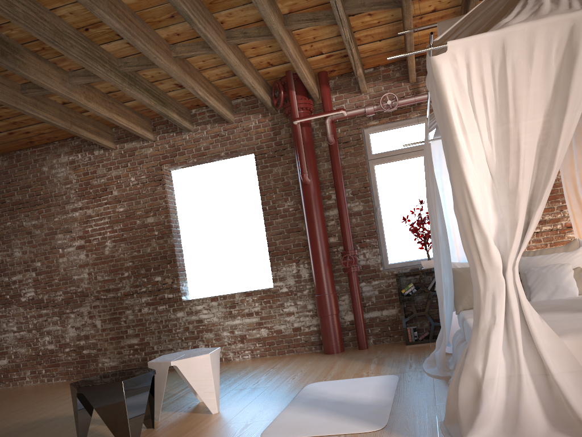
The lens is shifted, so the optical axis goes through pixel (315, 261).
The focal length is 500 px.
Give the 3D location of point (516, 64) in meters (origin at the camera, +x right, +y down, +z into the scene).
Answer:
(1.00, -0.98, 2.49)

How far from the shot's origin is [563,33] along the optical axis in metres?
2.48

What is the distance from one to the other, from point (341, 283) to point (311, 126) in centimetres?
197

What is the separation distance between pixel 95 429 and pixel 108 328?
3060 millimetres

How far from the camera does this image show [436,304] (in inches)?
238

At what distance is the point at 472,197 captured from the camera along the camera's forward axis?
253 centimetres

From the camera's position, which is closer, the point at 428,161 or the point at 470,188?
the point at 470,188

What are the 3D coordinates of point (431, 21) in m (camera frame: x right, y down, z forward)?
(1.20, -2.51, 5.24)

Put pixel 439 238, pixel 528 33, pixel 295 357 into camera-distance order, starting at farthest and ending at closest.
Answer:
pixel 295 357 > pixel 439 238 > pixel 528 33

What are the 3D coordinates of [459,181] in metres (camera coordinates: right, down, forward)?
(0.74, -0.42, 2.60)

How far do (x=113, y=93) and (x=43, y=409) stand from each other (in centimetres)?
361

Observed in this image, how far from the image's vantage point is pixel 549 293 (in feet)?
13.5

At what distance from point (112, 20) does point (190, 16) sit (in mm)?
608

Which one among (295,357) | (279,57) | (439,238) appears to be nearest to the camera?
(439,238)

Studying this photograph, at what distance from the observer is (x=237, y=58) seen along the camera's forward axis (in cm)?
510

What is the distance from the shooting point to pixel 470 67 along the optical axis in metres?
2.56

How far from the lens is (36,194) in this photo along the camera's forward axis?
7.18 m

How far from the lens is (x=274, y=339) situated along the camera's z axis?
6.47 m

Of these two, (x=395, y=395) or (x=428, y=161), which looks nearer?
(x=395, y=395)

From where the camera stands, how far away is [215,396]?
4.09 meters

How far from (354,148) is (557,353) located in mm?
4182

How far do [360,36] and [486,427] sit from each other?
4299 mm

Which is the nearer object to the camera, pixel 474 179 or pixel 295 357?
pixel 474 179
